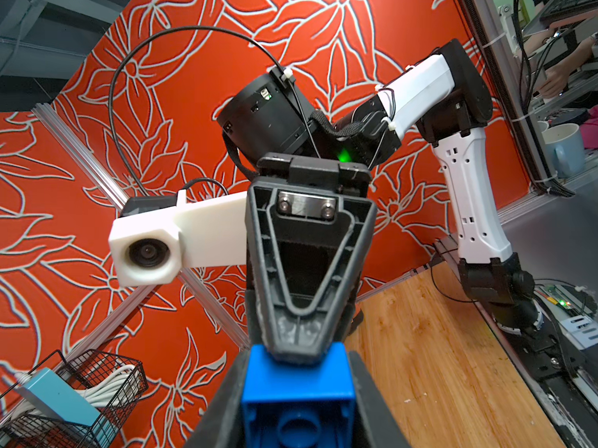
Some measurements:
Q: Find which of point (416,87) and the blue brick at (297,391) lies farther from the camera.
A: point (416,87)
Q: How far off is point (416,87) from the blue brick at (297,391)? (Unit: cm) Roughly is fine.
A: 34
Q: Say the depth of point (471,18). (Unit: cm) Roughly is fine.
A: 56
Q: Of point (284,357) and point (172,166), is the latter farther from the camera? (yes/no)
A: yes
